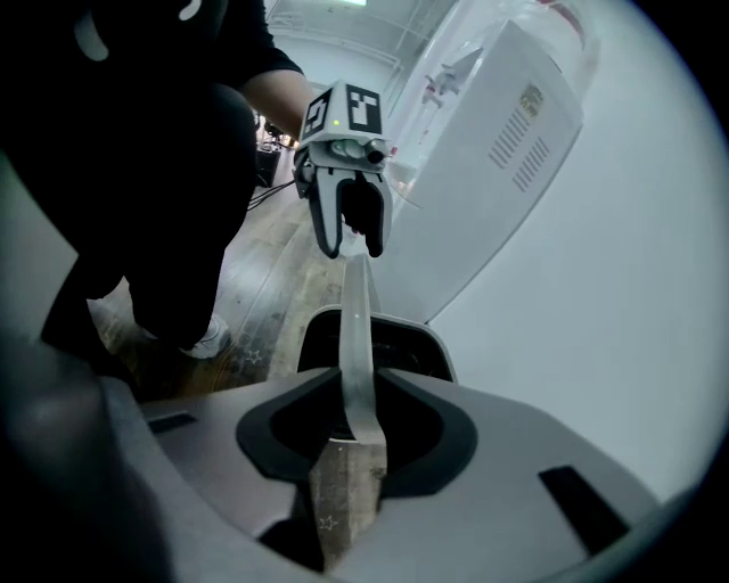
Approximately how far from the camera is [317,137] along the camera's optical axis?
0.440 feet

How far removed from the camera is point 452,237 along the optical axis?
34.6 centimetres

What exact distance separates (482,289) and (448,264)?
0.118m

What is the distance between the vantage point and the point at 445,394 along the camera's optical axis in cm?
6.3

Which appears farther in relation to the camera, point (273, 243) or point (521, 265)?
point (273, 243)

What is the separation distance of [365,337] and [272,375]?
36.4cm

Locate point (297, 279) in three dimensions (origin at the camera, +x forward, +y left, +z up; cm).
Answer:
(60.5, 23.8, 2.5)

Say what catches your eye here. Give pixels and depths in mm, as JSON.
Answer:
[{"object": "handle strip", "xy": [355, 342], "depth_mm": 119}, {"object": "bin", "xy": [401, 347], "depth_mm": 359}]

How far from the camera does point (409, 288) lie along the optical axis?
17.70 inches

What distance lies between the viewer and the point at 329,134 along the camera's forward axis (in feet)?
0.432

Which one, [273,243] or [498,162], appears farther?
[273,243]

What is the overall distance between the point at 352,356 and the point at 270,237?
774mm

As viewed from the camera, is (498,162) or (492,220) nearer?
(498,162)

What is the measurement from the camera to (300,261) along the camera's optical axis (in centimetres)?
67.9

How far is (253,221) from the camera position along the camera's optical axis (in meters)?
0.745

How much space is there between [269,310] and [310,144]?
45.3 centimetres

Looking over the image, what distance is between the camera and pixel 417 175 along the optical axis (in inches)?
10.52

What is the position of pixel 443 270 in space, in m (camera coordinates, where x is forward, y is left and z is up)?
(0.408, -0.201, 0.040)
